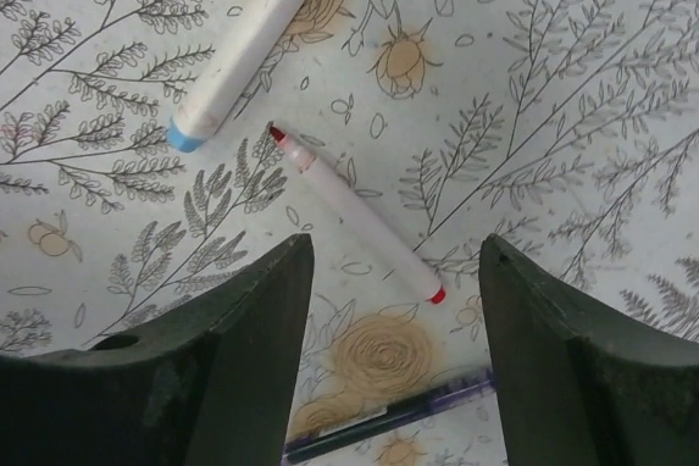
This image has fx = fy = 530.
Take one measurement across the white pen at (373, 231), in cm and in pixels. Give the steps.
True size ≈ 8.9 cm
Edge pixels: (270, 127), (442, 300)
Apparent size = √((442 − 270)² + (300 − 127)²) = 244 px
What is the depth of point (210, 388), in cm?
7.0
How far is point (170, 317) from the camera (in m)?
0.09
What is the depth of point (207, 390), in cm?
6.9
